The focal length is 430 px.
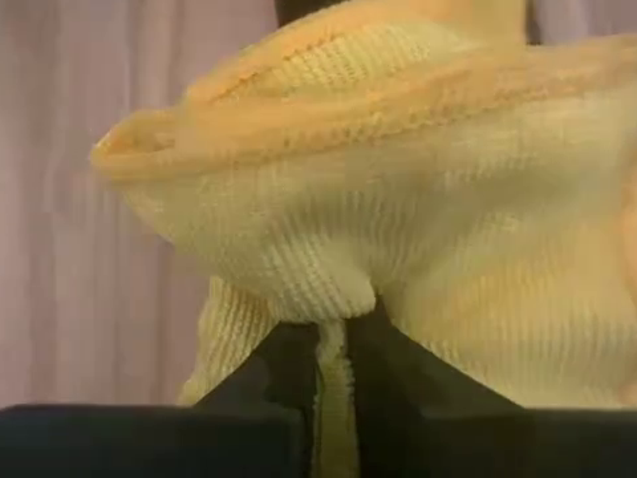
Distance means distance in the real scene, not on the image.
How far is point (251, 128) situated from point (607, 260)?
9.5 centimetres

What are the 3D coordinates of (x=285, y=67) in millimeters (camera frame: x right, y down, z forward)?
(-7, -38, 95)

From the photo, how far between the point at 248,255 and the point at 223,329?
1.9 cm

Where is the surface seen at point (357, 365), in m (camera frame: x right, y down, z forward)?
(0.007, 0.024, 0.083)

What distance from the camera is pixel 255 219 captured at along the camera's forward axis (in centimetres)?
9.1

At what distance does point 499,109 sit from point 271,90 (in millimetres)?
50

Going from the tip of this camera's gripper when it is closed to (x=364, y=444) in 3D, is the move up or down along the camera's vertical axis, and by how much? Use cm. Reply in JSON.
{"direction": "down", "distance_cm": 1.9}

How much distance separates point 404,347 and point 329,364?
0.053ft

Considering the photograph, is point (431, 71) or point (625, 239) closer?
point (431, 71)

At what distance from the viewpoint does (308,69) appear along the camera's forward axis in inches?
3.74

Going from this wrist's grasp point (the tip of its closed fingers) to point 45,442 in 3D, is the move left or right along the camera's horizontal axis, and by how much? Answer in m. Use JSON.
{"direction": "left", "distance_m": 0.024}

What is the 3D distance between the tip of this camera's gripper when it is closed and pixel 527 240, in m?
0.053

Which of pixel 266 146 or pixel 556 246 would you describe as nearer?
pixel 266 146

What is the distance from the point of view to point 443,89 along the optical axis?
9.3 centimetres

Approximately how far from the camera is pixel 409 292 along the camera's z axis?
0.104 m

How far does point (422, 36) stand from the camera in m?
0.098

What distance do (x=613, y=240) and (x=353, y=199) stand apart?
7.3 cm

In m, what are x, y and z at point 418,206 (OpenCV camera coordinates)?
(0.022, -0.007, 0.098)

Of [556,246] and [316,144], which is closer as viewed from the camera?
[316,144]

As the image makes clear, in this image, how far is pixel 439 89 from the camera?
0.093m

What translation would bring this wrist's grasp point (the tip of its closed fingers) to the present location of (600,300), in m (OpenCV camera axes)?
(0.068, -0.004, 0.002)

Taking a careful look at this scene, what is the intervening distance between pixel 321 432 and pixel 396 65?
0.257 feet

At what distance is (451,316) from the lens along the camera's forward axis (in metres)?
0.105

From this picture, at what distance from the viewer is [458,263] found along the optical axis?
106mm

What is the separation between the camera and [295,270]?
9.3 cm
